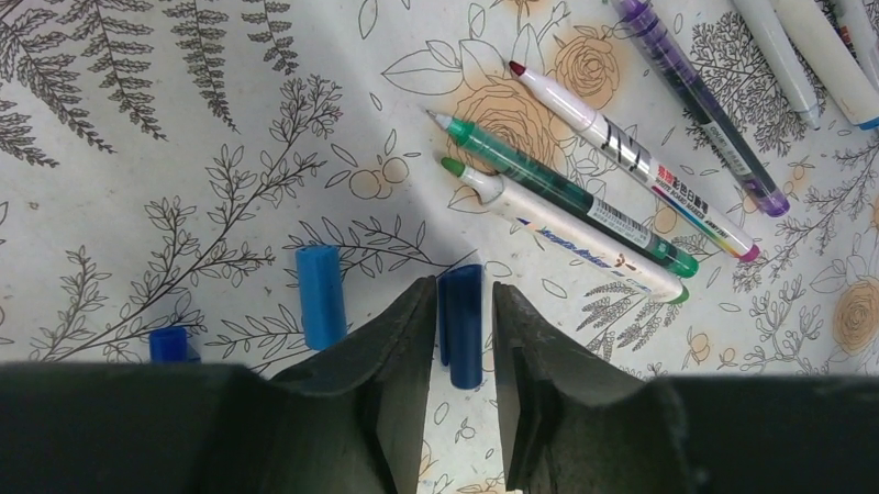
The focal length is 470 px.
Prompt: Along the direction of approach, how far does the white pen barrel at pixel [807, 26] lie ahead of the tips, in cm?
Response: 10.4 cm

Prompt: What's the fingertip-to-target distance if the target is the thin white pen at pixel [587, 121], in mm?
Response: 73 mm

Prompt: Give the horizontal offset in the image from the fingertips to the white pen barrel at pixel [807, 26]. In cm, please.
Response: 13.9 cm to the right

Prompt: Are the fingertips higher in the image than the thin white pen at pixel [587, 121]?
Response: no

